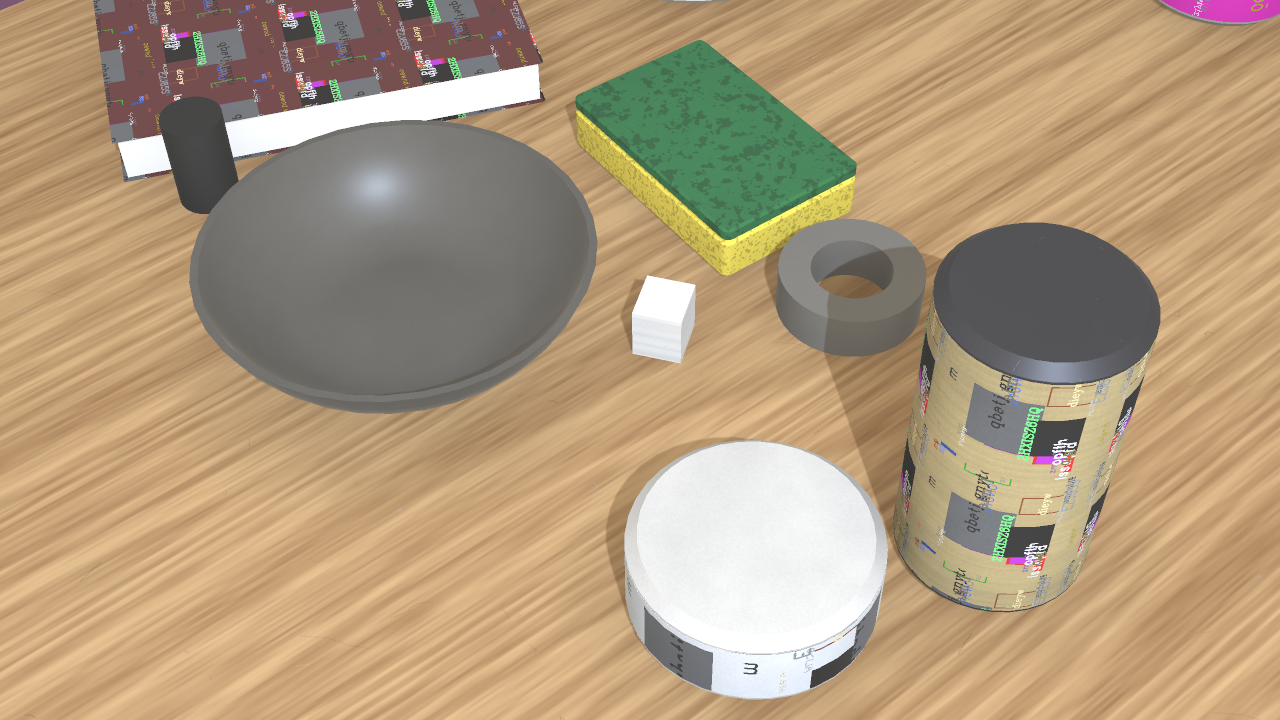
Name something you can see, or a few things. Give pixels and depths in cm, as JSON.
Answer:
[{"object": "block", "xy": [663, 319], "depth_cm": 62.2}, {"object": "sponge", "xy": [714, 155], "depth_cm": 67.8}]

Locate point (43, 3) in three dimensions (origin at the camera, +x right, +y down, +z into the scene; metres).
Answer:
(-0.283, -0.169, 0.796)

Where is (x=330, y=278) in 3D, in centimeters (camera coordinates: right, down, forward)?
(-12.2, -3.2, 66.3)

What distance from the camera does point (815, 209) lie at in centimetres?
67.4

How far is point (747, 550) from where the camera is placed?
53.4 cm

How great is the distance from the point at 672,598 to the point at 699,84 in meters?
0.268

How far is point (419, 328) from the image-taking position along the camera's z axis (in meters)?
0.644

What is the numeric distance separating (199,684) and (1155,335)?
1.042 feet

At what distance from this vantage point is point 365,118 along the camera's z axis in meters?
0.724

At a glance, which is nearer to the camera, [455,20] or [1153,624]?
[1153,624]

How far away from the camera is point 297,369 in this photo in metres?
0.623

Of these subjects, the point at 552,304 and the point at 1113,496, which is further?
the point at 552,304

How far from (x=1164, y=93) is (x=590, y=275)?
0.974ft

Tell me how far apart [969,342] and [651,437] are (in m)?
0.164

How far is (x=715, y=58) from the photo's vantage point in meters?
0.721

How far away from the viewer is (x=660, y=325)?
0.624 meters

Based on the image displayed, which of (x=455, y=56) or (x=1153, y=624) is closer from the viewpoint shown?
(x=1153, y=624)

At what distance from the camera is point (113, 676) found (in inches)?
21.46
